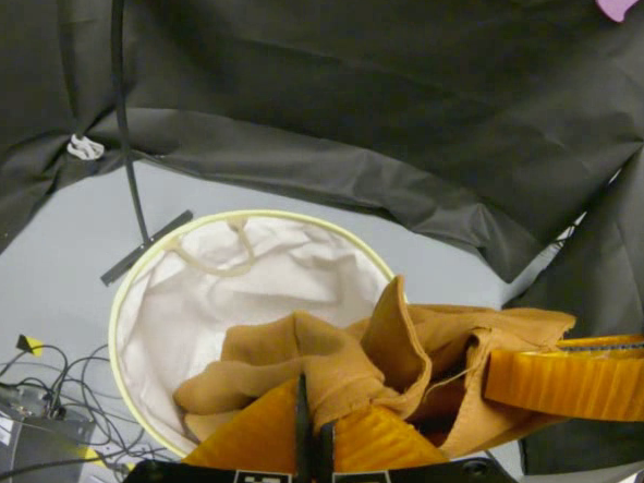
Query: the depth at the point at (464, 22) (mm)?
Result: 547mm
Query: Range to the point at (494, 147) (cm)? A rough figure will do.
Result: 83cm
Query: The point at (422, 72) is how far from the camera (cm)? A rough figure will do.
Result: 68cm
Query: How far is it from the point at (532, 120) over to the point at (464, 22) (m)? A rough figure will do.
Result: 0.34m
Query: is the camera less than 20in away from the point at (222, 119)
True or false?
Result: false
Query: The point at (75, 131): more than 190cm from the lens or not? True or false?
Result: false
